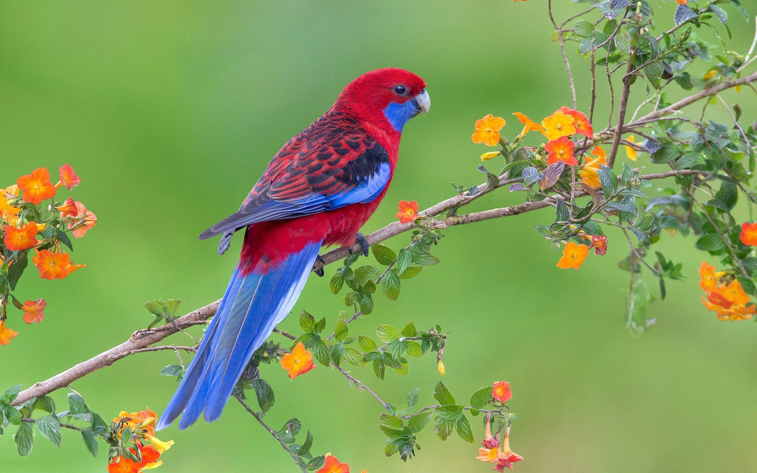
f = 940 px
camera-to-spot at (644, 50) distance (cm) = 63.2
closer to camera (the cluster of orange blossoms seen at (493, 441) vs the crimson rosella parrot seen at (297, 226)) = cluster of orange blossoms
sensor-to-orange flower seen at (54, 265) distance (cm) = 63.3
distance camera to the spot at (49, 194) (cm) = 62.8
